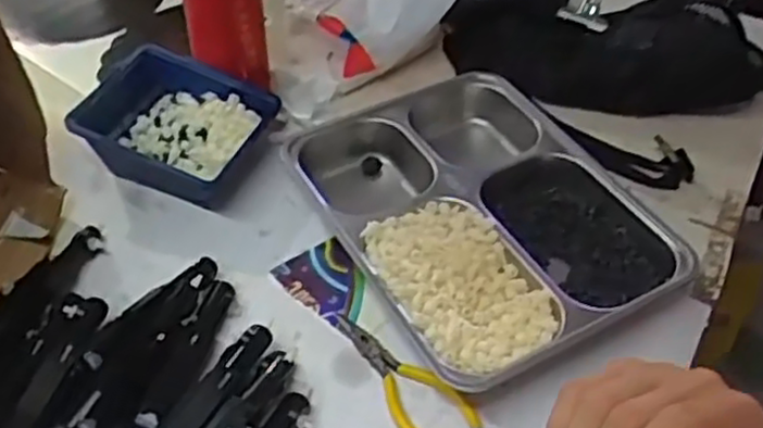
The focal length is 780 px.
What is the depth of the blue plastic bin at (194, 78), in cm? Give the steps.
Edges: (92, 91), (255, 161)
Real span: about 15.2 cm
Apparent span = sqrt((255 - 92)^2 + (161 - 91)^2) = 177 px
Depth = focal length * real span / apparent span = 780 * 15.2 / 177 = 67.0 cm
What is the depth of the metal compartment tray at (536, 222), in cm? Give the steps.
Edges: (409, 92), (587, 339)
Real span: about 24.3 cm
Apparent span = sqrt((587 - 409)^2 + (339 - 92)^2) = 304 px
Depth = focal length * real span / apparent span = 780 * 24.3 / 304 = 62.3 cm
